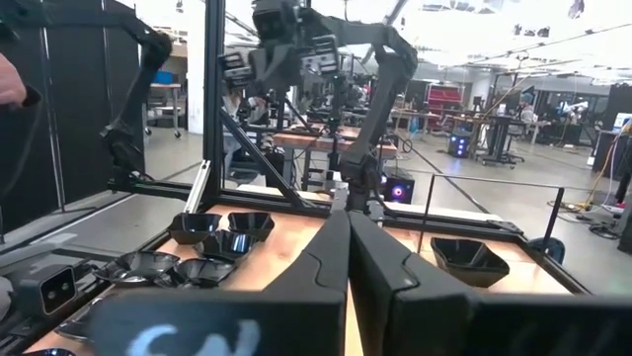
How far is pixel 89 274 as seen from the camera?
15.57 inches

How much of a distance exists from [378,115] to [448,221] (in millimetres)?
293

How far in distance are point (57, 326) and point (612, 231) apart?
391.6 cm

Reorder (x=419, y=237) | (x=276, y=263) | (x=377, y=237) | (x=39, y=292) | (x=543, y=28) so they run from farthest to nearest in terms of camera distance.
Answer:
(x=543, y=28) > (x=419, y=237) > (x=276, y=263) > (x=39, y=292) > (x=377, y=237)

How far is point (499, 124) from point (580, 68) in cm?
107.1

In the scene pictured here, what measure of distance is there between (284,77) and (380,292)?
1.438 ft

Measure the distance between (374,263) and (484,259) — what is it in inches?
19.10

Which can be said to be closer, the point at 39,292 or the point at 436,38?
the point at 39,292

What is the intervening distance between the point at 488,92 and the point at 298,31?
422.8 cm

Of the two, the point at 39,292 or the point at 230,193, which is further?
the point at 230,193

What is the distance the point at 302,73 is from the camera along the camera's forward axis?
1.577ft

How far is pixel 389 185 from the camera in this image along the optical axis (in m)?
2.524

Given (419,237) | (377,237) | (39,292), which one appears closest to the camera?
(377,237)

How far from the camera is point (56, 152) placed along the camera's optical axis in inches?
87.28

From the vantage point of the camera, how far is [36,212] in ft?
7.259

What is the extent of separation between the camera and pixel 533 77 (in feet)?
12.958

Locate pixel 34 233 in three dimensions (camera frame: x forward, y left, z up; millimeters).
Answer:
(2124, 1829, -369)

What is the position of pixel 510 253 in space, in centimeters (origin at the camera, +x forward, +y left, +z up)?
(62.2, -37.8, -14.6)

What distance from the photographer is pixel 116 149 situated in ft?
2.399

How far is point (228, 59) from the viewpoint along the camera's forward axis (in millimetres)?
494

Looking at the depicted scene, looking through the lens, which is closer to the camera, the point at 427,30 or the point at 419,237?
the point at 419,237

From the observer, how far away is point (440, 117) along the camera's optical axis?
13.263 ft

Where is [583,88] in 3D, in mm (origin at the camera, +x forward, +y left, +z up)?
(3860, -3220, 1059)
